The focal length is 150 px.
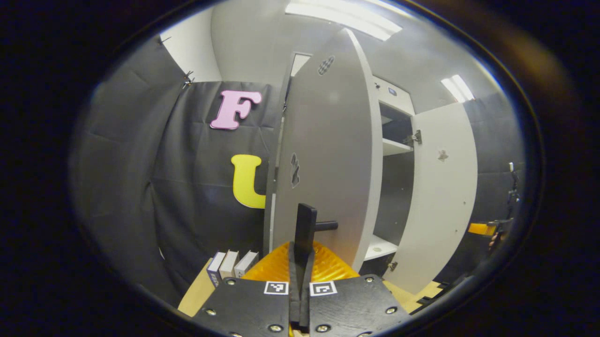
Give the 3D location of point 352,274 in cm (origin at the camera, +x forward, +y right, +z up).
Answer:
(6.9, 3.4, -7.6)

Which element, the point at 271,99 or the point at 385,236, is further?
the point at 271,99

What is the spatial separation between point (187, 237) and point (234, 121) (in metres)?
0.759

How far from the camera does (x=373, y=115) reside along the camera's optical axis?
0.099 m

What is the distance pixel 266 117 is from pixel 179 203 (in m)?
0.697

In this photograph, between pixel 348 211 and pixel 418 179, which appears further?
pixel 418 179

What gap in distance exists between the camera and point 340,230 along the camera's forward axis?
0.373 ft

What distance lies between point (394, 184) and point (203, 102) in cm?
102.9

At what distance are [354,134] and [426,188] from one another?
31.9 centimetres

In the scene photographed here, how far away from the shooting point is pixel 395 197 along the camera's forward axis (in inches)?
14.88

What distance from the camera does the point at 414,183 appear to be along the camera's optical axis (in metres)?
0.313

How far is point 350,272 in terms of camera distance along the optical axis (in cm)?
7.1

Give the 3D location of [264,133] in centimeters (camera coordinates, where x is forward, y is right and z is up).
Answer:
(70.7, -17.4, 20.5)

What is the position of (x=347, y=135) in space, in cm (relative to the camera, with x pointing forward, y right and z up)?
(12.2, 4.1, 3.5)

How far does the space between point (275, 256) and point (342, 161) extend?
0.106 metres

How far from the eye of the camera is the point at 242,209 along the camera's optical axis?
0.645 meters

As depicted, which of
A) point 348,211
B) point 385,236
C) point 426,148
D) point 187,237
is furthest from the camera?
point 187,237

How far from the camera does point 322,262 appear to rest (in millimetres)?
89

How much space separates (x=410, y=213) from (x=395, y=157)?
0.646ft

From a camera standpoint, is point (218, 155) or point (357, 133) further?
point (218, 155)

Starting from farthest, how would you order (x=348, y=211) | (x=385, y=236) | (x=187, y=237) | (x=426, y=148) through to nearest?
(x=187, y=237) → (x=385, y=236) → (x=426, y=148) → (x=348, y=211)

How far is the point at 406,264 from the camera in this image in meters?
0.248

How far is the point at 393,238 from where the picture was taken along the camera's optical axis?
34.2 cm
